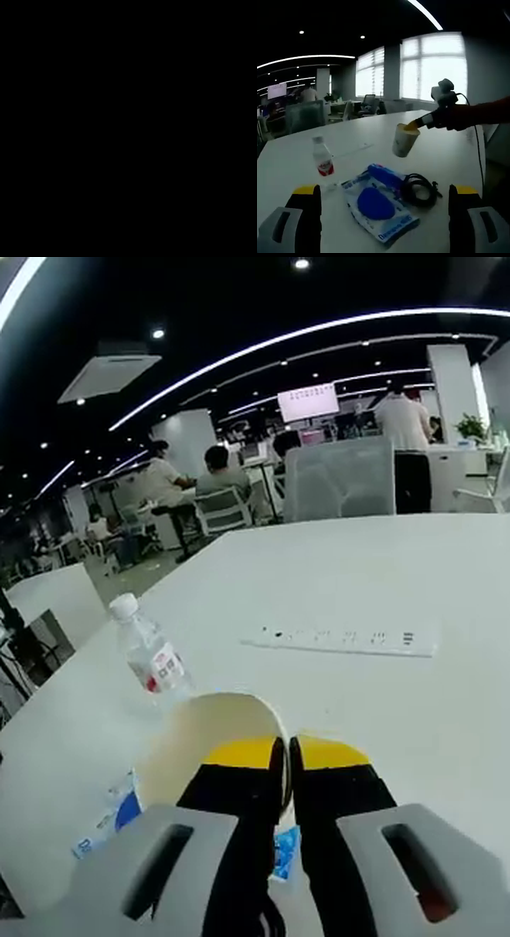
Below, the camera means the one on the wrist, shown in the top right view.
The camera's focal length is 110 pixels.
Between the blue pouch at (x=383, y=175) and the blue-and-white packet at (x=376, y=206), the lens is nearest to the blue-and-white packet.
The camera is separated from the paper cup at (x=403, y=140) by 29.3cm.
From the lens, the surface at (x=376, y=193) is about 27.6cm away.
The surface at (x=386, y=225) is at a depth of 17.8cm.
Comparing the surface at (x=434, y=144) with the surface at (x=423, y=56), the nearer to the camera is the surface at (x=434, y=144).
